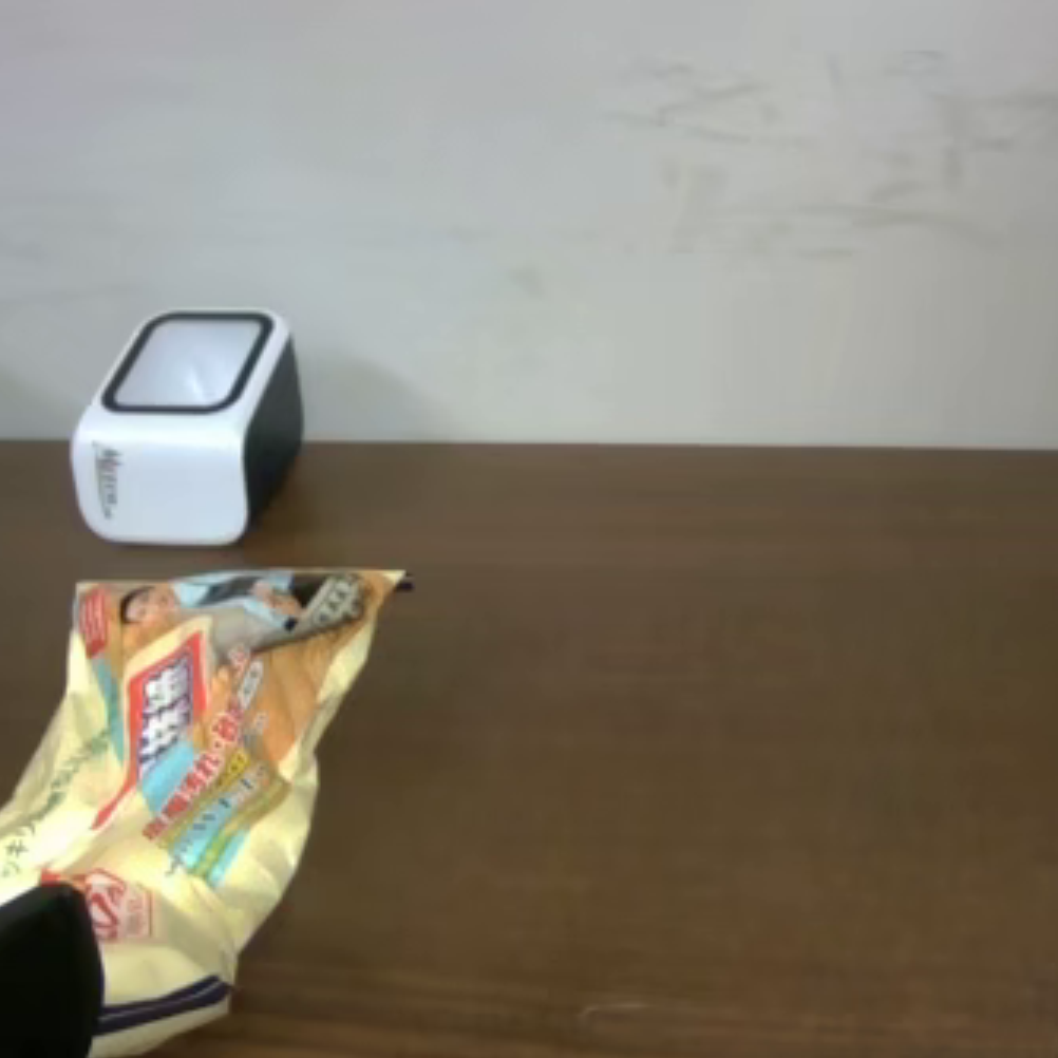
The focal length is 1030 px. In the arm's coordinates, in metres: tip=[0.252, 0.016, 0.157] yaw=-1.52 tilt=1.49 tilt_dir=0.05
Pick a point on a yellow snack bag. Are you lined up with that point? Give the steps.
Yellow snack bag: at (150, 818)
Spot straight below the gripper: below the picture
Offset right in the picture ≈ -0.137 m
Offset up in the picture ≈ 0.166 m
Picture right, in the arm's axes = (cos(yaw), sin(yaw)) = (cos(-1.52), sin(-1.52)) = (0.051, -0.999)
Picture up, in the arm's axes = (-sin(yaw), cos(yaw)) = (0.999, 0.051)
Move = offset right × picture right + offset up × picture up = -0.137 × (0.051, -0.999) + 0.166 × (0.999, 0.051) = (0.159, 0.145) m
Target = tip + move = (0.252, 0.016) + (0.159, 0.145) = (0.411, 0.161) m
Length of the move = √(0.159² + 0.145²) = 0.215 m
Lined up (within 0.02 m)? 0.215 ≥ 0.02, so no
